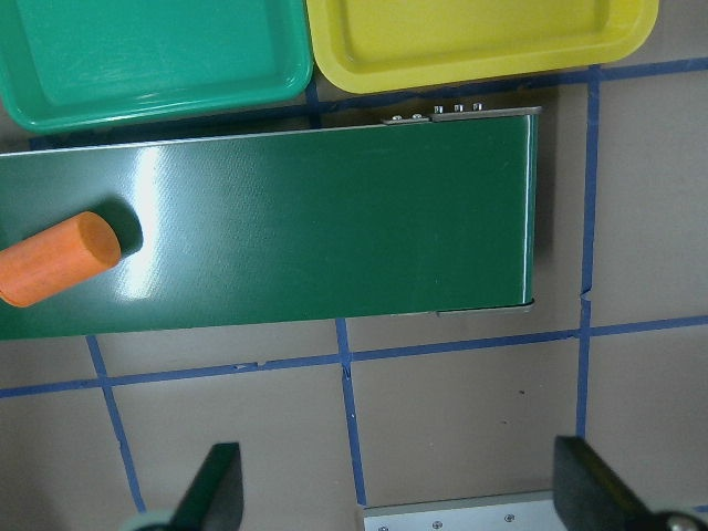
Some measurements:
Measured along the approach axis, the fingertips are short of the orange cylinder seen at column 80, row 248 by 223mm.
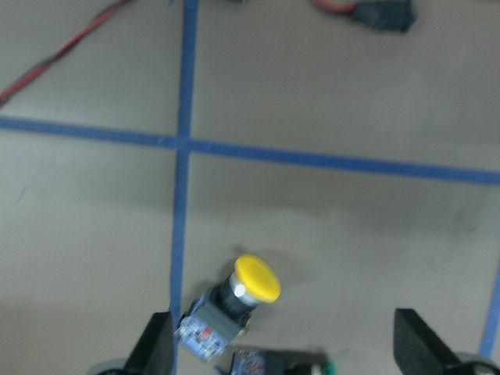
Measured along the approach axis, the fingertips are short of the yellow button seen at column 255, row 275 by 92mm.
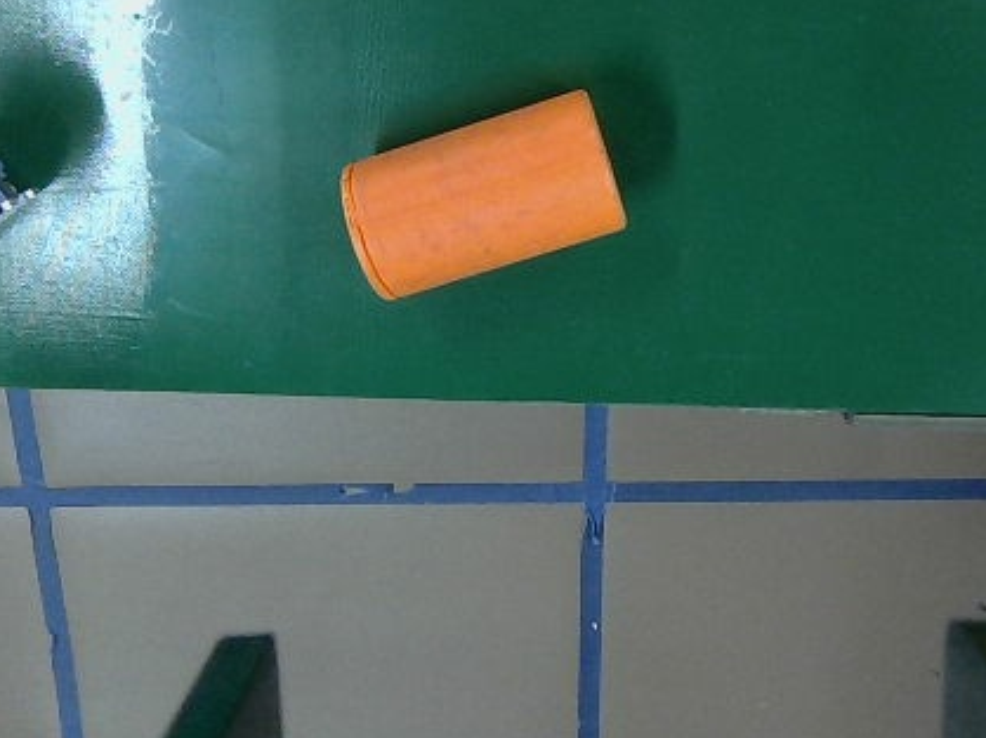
Measured along the approach axis, the fingertips are short of the orange cylinder seen at column 510, row 187 by 183mm.
